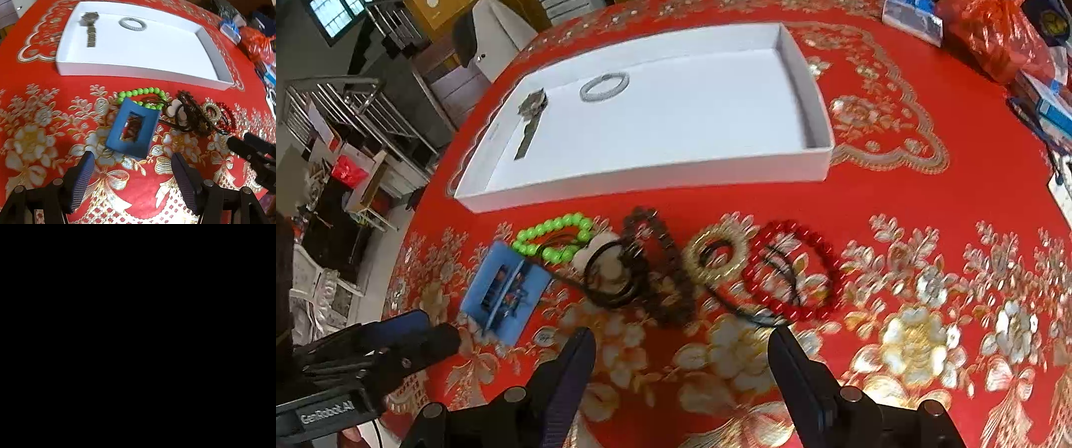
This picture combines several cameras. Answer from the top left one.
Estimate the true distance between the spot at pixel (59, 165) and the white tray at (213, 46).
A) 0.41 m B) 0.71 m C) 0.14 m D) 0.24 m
A

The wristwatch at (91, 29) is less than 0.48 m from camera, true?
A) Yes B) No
A

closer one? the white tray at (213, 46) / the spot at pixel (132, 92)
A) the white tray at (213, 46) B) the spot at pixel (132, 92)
B

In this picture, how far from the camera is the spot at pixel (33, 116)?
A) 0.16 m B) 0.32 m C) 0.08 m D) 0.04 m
A

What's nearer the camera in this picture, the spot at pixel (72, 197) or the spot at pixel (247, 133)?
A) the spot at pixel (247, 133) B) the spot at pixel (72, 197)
B

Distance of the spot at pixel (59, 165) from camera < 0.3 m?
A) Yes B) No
A

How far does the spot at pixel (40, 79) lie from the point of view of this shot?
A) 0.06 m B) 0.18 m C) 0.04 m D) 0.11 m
B

